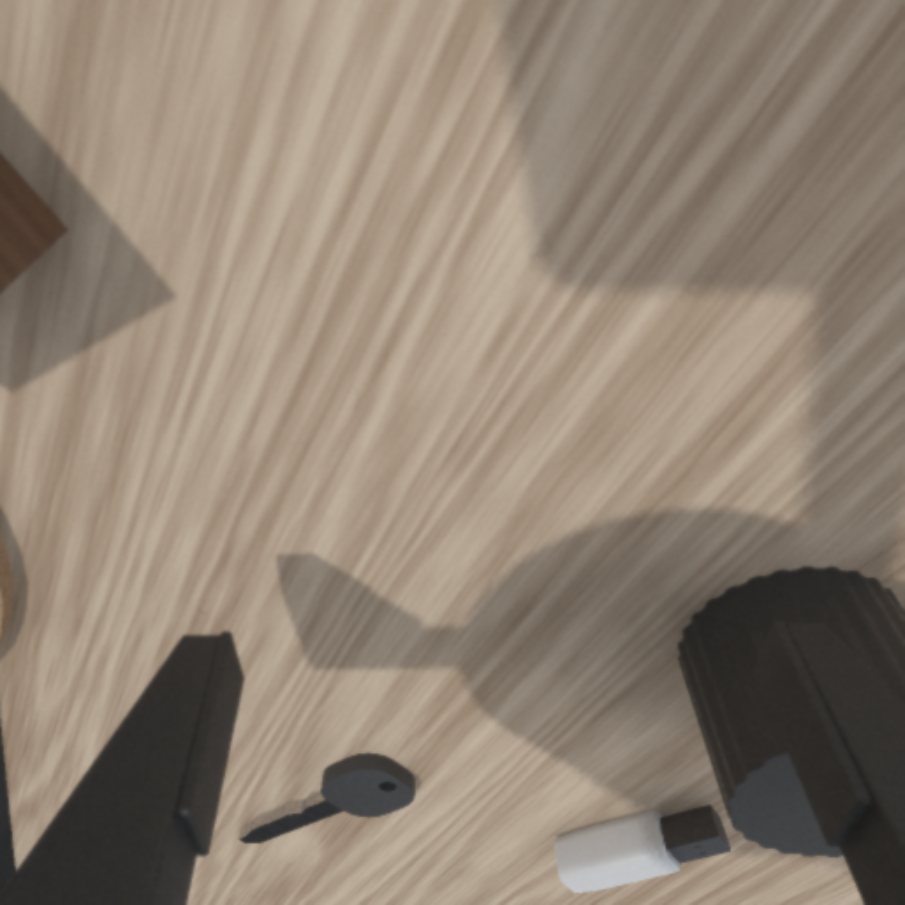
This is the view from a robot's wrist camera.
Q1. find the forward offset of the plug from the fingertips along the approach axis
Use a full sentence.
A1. To be level with the plug, the gripper must still advance 0.9 centimeters.

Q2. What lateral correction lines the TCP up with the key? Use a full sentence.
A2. Relative to the jaws, the side-to-side position of the key is 2.8 centimeters to the left.

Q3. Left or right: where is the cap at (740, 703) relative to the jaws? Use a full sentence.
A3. To grasp the cap at (740, 703), the jaws have to slide right.

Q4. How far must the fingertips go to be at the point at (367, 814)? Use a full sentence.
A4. From the end effector fingertips to the point at (367, 814) it is 8.8 centimeters.

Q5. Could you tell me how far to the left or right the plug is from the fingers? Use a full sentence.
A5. The sideways correction needed to align the end effector with the plug is 3.8 centimeters to the right.

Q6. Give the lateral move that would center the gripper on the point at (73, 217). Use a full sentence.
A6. I need to move sideways to line up with the point at (73, 217), and the move is 5.4 centimeters to the left.

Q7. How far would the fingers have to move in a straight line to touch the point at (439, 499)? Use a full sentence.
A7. Distance from the claw tips to the point at (439, 499) is estimated at 2.4 centimeters.

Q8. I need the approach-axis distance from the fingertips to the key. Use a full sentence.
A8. The remaining forward travel before the fingers are even with the key is 1.6 centimeters.

